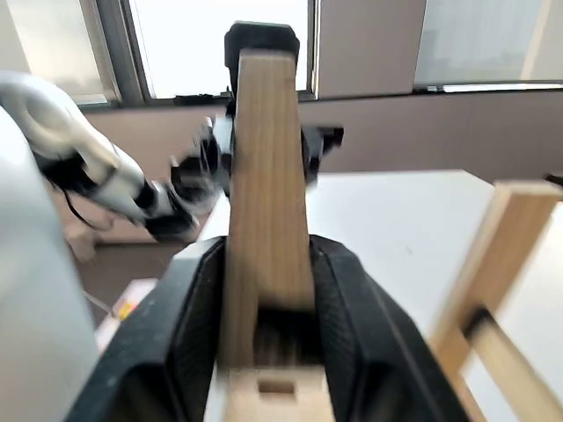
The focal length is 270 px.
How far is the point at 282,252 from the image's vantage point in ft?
0.303

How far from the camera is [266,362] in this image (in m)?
0.078

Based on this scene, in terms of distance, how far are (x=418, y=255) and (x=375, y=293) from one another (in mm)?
473

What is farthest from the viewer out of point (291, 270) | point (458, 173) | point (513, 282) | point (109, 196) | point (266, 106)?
point (458, 173)

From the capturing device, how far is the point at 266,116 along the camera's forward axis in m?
0.127

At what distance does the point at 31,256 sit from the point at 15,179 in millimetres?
64

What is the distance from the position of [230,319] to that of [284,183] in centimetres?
5.7

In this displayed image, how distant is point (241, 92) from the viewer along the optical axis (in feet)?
0.437

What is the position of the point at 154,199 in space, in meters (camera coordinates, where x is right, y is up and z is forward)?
(-0.178, 0.040, 0.384)

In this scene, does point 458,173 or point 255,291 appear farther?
point 458,173

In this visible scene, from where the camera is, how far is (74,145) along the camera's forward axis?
0.936 ft

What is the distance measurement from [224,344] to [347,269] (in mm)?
42

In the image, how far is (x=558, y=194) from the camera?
0.159 m

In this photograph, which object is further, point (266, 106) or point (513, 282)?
point (513, 282)

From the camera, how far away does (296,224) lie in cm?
9.9

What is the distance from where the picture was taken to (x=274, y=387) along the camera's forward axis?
0.255ft

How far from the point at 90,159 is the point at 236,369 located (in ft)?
1.064

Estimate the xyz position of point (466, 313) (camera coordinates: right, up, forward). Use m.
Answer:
(0.142, -0.065, 0.201)

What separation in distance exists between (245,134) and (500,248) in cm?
18.2

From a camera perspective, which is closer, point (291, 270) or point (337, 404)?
point (337, 404)

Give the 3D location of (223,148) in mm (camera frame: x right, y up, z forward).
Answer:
(-24, 35, 119)

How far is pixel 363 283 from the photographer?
0.066 meters

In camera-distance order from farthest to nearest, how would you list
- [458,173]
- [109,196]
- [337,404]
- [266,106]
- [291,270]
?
[458,173] → [109,196] → [266,106] → [291,270] → [337,404]
